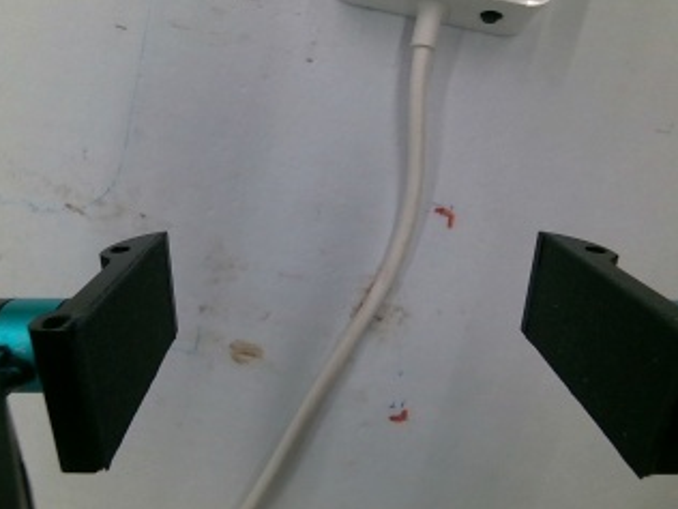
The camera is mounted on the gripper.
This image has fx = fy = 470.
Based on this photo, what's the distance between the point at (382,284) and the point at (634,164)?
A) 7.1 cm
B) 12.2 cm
B) 12.2 cm
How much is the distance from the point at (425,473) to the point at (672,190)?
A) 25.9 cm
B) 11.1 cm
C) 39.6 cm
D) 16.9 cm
D) 16.9 cm
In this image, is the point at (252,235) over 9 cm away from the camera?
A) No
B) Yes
B) Yes
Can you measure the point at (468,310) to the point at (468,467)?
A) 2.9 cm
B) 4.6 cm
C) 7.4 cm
C) 7.4 cm
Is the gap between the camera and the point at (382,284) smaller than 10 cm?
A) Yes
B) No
B) No
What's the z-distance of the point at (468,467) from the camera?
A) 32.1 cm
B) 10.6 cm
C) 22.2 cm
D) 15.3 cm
C) 22.2 cm
